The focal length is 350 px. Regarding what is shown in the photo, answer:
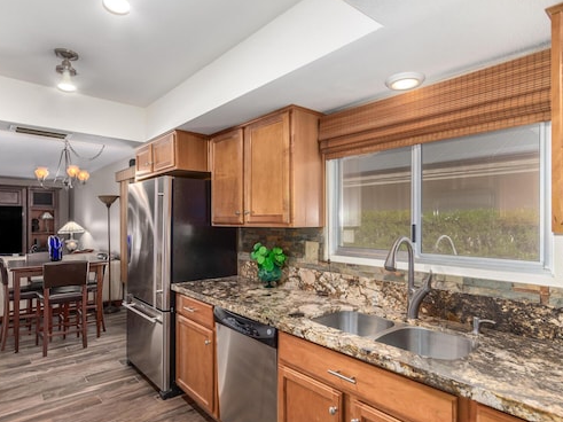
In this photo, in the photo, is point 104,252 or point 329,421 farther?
point 104,252

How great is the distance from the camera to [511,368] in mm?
1187

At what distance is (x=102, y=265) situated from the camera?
13.8 feet

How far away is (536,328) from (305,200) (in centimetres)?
136

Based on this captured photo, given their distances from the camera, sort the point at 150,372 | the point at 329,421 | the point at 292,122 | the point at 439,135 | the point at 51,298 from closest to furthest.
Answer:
the point at 329,421
the point at 439,135
the point at 292,122
the point at 150,372
the point at 51,298

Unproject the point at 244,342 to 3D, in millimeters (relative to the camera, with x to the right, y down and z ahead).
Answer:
(-214, 764, 1986)

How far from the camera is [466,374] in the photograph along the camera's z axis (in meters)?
1.14

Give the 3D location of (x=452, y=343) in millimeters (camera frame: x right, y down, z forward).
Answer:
(779, 607, 1579)

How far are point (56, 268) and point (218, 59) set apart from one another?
2840 mm

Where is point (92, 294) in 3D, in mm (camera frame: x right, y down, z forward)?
(-2817, 1241, 5079)

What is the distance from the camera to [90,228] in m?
7.63

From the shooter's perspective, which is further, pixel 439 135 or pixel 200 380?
pixel 200 380

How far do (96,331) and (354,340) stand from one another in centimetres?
388

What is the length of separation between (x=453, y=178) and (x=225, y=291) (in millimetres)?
1618

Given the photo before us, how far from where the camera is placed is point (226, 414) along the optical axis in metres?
2.14

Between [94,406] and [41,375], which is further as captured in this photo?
[41,375]

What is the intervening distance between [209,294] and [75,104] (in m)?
1.95

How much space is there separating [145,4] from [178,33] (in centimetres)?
29

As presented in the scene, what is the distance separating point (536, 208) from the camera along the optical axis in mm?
1603

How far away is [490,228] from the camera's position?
1.75m

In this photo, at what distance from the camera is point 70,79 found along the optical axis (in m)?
2.30

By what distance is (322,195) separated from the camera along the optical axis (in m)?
2.42

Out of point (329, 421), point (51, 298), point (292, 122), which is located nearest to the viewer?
point (329, 421)
